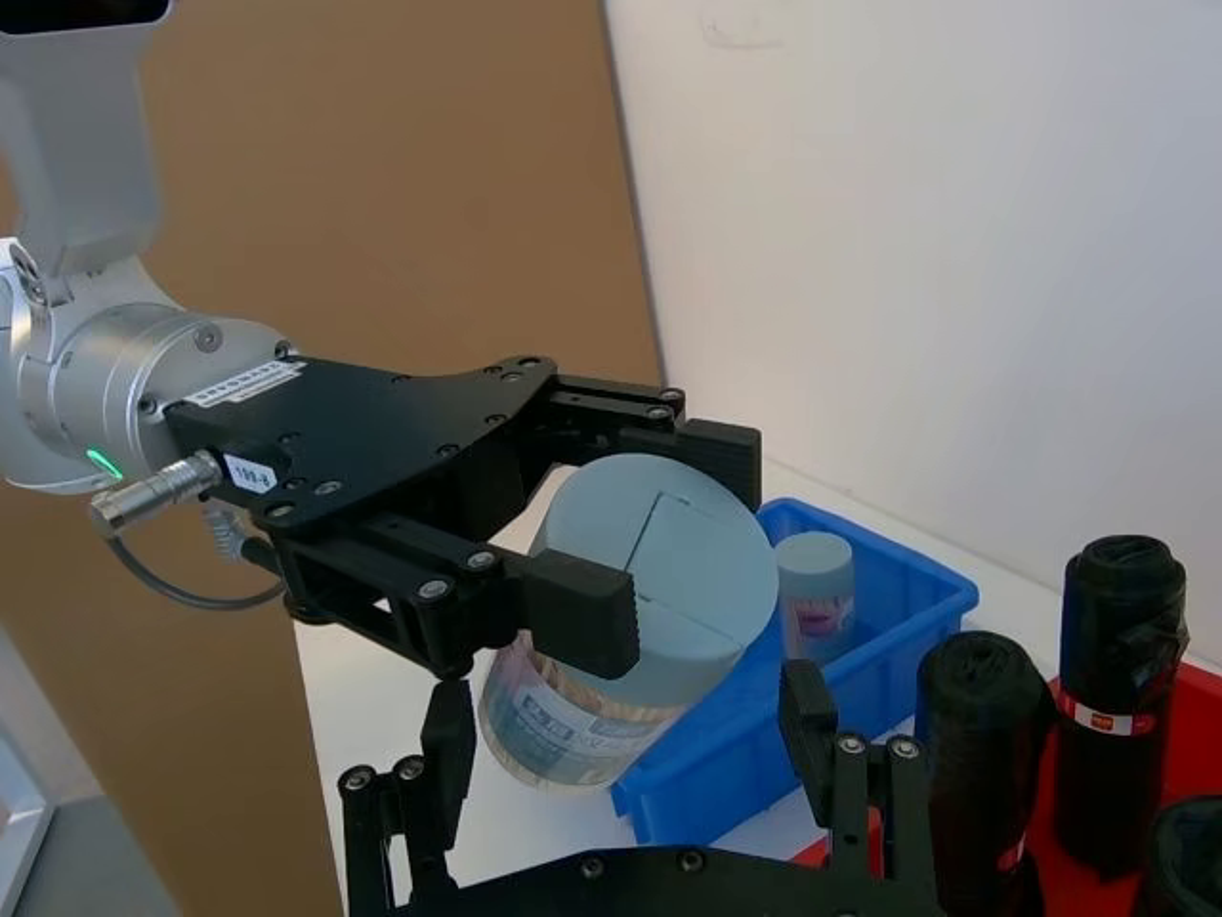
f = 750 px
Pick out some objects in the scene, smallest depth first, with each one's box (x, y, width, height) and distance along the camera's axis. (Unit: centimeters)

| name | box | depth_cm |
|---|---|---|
| small container | [479, 455, 298, 336] | 15.0 |
| black plastic bag roll | [916, 632, 140, 285] | 23.4 |
| black plastic bag roll | [1054, 535, 134, 344] | 28.4 |
| blue plastic bin | [611, 499, 369, 345] | 37.7 |
| small container | [775, 531, 80, 134] | 46.0 |

